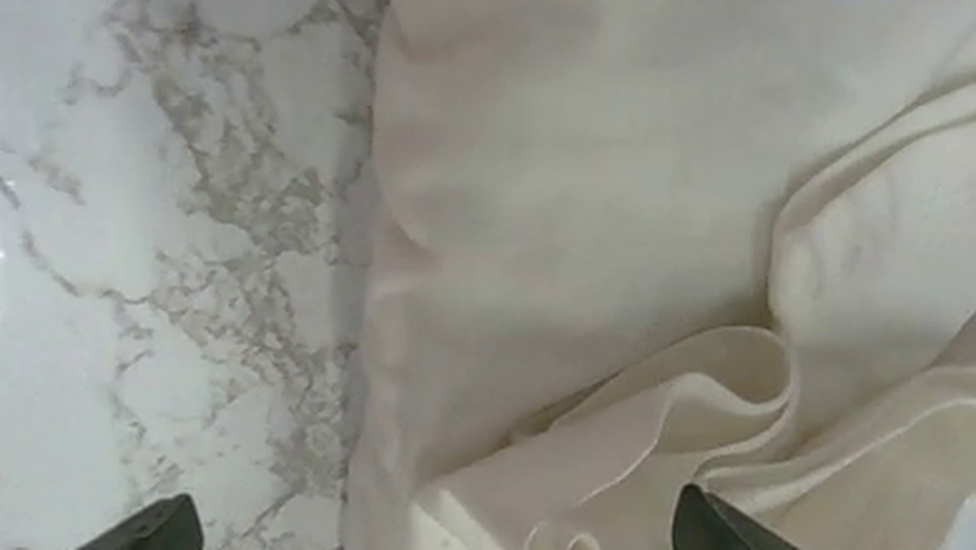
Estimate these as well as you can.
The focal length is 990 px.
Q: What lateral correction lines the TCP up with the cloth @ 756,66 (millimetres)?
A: 60 millimetres right, more or less.
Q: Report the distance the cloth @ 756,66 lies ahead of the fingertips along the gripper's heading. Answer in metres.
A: Around 0.081 metres forward.
